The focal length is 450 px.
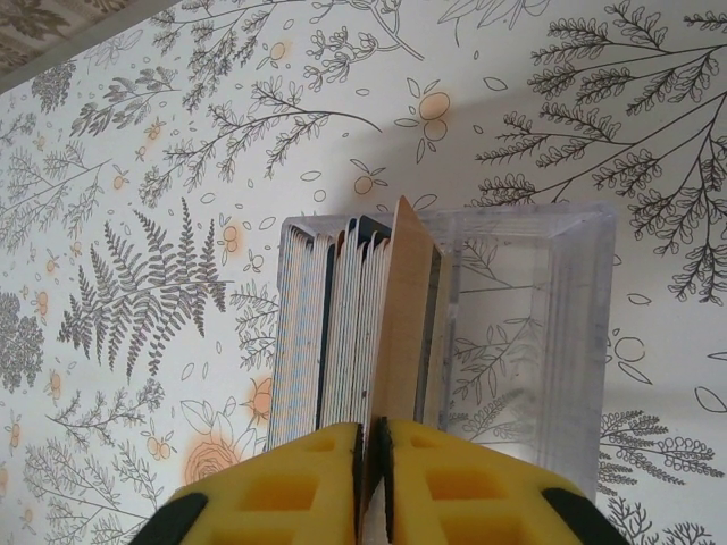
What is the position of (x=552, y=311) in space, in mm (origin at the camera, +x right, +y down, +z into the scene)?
(63, 13, 151)

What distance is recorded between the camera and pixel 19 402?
1.029 ft

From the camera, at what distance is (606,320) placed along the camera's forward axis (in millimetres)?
143

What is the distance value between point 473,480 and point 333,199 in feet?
0.48

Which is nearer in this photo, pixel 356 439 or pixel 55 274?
pixel 356 439

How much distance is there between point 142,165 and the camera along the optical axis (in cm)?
26.5

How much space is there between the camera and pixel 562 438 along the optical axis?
14.6cm

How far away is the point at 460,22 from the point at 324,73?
0.212ft

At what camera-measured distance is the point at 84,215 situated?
29.1 cm

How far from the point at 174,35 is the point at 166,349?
0.599 feet

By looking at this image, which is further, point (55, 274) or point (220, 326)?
point (55, 274)

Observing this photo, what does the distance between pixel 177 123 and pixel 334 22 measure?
0.11 metres

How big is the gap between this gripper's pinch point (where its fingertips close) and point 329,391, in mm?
26

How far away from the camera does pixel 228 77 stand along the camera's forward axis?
0.23 meters

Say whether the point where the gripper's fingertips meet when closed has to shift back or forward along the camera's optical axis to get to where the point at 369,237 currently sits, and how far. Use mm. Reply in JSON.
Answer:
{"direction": "forward", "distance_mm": 18}

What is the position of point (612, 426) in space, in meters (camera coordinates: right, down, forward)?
(0.078, 0.049, 0.139)

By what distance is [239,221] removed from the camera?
0.22m

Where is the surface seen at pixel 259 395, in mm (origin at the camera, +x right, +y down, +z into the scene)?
(-51, 58, 209)

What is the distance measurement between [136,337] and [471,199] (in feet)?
0.67

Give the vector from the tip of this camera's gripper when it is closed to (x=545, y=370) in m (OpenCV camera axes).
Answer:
(0.060, -0.002, 0.057)

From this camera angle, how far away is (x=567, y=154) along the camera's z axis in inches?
5.97

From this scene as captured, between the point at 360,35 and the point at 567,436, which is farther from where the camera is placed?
the point at 360,35

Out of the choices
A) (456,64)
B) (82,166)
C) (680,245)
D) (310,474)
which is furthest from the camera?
(82,166)

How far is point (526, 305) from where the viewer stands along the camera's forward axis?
15.5 centimetres

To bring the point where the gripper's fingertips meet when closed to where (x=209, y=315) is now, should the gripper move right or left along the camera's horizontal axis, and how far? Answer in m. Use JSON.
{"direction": "left", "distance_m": 0.082}

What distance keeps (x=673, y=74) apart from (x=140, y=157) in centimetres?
26.7

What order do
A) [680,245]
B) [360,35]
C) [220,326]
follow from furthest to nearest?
1. [220,326]
2. [360,35]
3. [680,245]
